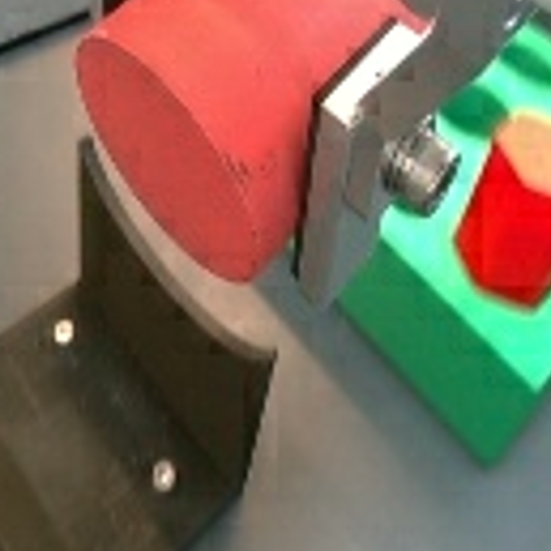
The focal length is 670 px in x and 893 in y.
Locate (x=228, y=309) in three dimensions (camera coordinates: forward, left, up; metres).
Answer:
(0.361, 0.026, -0.014)

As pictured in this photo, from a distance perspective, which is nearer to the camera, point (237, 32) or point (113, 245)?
point (237, 32)

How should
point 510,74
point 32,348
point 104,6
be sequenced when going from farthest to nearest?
1. point 510,74
2. point 32,348
3. point 104,6

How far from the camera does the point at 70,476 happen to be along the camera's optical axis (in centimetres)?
28.0

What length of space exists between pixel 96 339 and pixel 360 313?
0.466ft

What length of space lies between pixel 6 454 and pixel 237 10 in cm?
20.5

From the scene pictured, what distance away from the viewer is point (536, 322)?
0.33 m

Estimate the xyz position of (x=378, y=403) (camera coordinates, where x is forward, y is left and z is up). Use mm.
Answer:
(348, -51, -49)

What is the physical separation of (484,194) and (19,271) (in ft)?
0.77

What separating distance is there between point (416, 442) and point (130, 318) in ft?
0.49

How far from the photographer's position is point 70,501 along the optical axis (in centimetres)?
27.5

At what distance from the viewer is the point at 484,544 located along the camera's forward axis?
31.7cm

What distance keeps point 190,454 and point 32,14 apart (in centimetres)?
28.0

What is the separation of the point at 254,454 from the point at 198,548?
46 mm

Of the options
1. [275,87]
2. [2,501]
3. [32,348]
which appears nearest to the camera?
[275,87]

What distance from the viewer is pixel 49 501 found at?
27.2cm

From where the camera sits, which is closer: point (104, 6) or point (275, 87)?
point (275, 87)

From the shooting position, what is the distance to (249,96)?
12.4cm

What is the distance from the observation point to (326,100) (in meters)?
0.12

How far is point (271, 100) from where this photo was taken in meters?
0.13

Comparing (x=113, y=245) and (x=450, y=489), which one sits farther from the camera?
(x=450, y=489)

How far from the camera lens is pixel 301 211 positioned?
136mm

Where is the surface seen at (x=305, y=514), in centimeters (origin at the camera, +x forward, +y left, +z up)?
(30.5, -1.3, -8.2)
